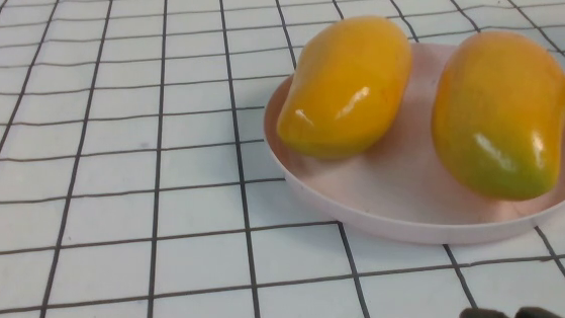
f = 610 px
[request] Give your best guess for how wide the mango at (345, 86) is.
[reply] 6.0 centimetres
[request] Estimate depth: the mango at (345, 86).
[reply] 31.7 centimetres
